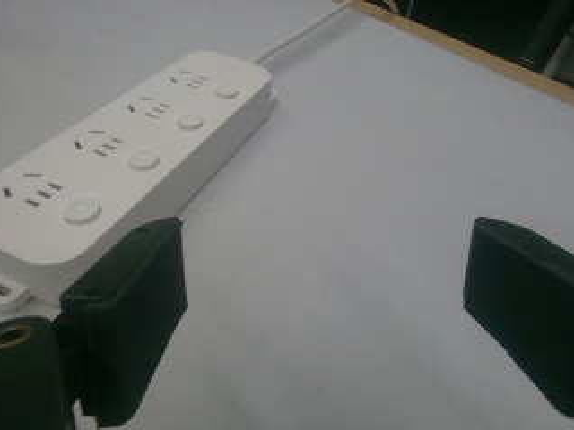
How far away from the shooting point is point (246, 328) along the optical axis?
176 mm

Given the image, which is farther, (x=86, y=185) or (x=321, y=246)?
(x=321, y=246)

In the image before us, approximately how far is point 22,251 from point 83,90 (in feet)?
0.605

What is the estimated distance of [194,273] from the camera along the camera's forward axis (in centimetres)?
19.3

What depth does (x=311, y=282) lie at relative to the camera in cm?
19.8

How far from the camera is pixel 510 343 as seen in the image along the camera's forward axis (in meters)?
0.084

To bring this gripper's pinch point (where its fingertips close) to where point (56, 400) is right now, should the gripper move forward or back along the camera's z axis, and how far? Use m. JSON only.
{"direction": "back", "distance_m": 0.066}

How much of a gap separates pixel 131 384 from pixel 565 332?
79mm

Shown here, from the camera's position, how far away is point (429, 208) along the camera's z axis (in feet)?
0.814

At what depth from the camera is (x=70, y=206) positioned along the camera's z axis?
0.171 metres

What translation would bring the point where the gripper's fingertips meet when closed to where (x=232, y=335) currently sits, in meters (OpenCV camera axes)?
(-0.031, 0.047, 0.060)

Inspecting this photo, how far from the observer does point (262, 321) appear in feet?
0.588

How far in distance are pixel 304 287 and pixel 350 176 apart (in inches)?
3.78

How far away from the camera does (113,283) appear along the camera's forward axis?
0.221 feet

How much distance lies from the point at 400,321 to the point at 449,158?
15.2 cm

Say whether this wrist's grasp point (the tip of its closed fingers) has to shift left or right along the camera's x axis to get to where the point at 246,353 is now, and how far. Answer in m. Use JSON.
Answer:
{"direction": "left", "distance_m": 0.024}

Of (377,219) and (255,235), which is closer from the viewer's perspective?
(255,235)

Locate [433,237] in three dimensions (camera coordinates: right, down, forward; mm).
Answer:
(86, 13, 231)

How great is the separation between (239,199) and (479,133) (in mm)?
213

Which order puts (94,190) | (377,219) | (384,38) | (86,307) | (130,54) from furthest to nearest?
(384,38), (130,54), (377,219), (94,190), (86,307)

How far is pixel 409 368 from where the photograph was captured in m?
0.172

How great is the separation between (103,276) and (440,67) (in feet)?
1.354

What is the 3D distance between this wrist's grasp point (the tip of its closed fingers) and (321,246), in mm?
104

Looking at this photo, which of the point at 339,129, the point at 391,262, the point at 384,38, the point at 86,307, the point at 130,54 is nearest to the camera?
the point at 86,307

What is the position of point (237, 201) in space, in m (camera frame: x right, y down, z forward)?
(-0.029, -0.008, 0.231)

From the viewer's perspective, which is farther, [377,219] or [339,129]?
[339,129]

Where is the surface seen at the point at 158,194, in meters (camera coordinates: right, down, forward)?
(-0.064, -0.010, 0.193)
